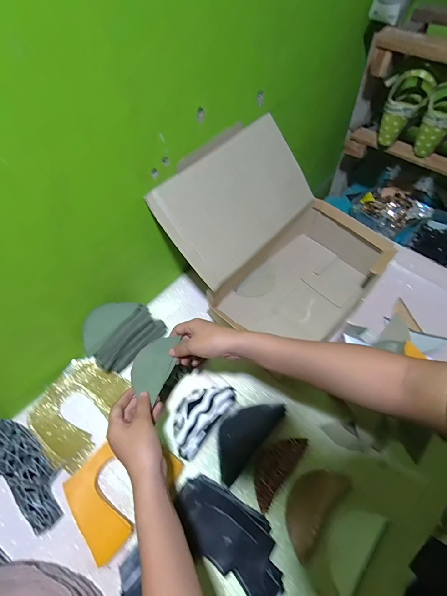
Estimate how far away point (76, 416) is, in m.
0.52
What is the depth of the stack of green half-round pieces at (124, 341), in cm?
56.2
